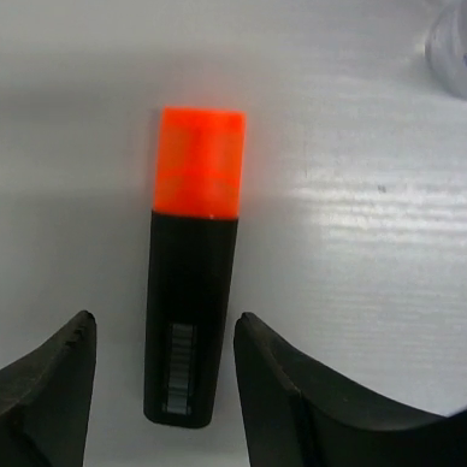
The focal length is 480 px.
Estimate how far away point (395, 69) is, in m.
0.143
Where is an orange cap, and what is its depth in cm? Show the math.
Location: (201, 140)
Edges: (195, 216), (203, 110)
Size in the image = sqrt((203 - 195)**2 + (216 - 110)**2) = 106 px
Real size ~ 3.1 cm
Distance from the camera = focal length * real size / size in the image = 480 * 3.1 / 106 = 14.0 cm
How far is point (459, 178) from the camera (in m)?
0.146
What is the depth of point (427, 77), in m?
0.143
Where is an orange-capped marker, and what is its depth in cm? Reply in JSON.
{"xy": [195, 212], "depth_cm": 14.1}
